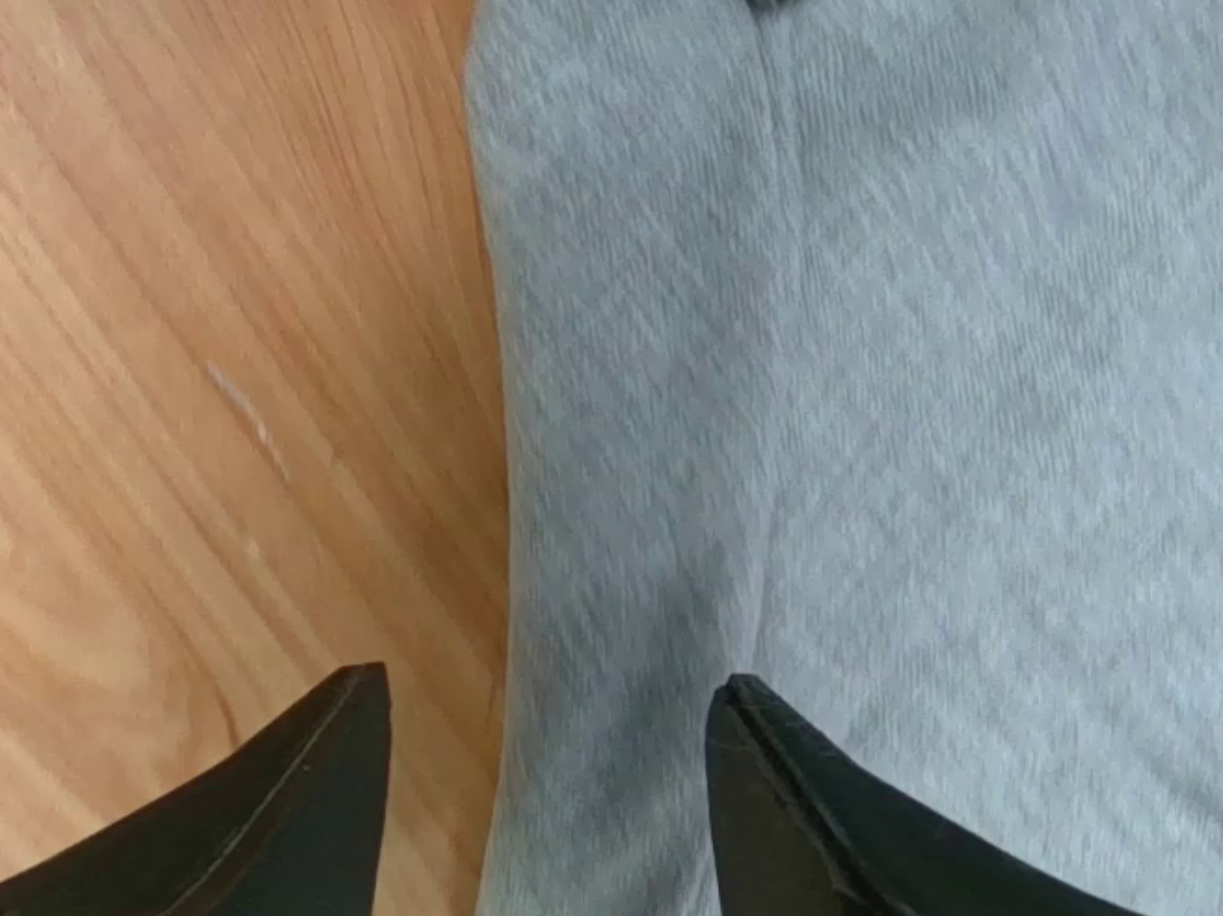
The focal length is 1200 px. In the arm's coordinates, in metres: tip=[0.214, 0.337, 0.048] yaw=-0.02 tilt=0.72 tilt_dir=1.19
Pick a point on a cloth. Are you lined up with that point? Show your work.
Cloth: at (1128, 280)
Spot straight below the gripper: (482, 631)
Offset right in the picture ≈ 0.107 m
Offset up in the picture ≈ 0.050 m
Picture right, in the arm's axes = (cos(yaw), sin(yaw)) = (cos(-0.02), sin(-0.02)) = (1.000, -0.020)
Picture up, in the arm's axes = (-sin(yaw), cos(yaw)) = (0.020, 1.000)
Move = offset right × picture right + offset up × picture up = 0.107 × (1.000, -0.020) + 0.050 × (0.020, 1.000) = (0.108, 0.048) m
Goal = tip + move = (0.214, 0.337) + (0.108, 0.048) = (0.322, 0.385) m
Length of the move = √(0.108² + 0.048²) = 0.118 m
Lined up (within 0.02 m)? 0.118 ≥ 0.02, so no
